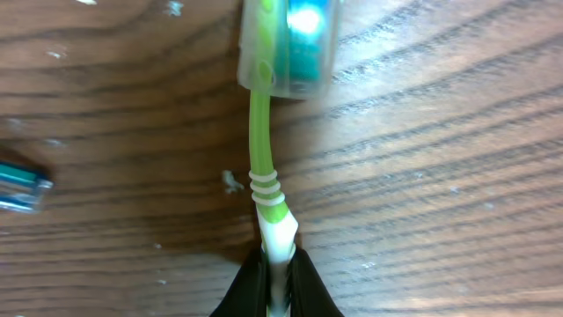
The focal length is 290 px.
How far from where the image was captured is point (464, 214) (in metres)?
0.097

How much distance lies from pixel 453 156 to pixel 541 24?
0.044 meters

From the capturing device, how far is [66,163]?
0.295ft

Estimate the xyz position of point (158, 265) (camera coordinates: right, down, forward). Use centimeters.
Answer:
(-4.3, 3.7, 9.9)

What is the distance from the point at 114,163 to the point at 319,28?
0.074 m

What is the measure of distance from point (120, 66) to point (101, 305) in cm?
8.5

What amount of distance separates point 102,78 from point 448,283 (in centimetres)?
13.5

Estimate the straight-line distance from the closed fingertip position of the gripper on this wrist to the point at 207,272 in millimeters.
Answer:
27

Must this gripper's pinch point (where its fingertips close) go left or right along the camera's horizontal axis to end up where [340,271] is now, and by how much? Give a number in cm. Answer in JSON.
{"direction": "right", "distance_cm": 2.2}

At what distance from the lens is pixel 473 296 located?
0.105 metres

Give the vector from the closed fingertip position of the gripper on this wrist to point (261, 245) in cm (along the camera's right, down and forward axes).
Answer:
(-0.6, -0.5, -0.1)

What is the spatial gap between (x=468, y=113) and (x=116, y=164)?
112 millimetres

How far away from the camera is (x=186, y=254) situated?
0.322 feet

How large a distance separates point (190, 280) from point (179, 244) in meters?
0.015

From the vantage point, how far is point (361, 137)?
0.090 metres

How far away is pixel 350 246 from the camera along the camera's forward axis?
0.325 feet

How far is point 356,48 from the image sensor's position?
0.084 m

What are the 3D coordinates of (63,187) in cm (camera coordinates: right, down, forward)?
(-7.1, 0.9, 9.2)

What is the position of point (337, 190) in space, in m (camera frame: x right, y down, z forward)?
(0.018, 0.010, 0.094)

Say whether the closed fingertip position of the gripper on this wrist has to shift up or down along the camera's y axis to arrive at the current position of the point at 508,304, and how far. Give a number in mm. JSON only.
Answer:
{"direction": "down", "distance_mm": 21}

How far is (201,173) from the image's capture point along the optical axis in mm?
91

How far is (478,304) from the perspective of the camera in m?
0.106
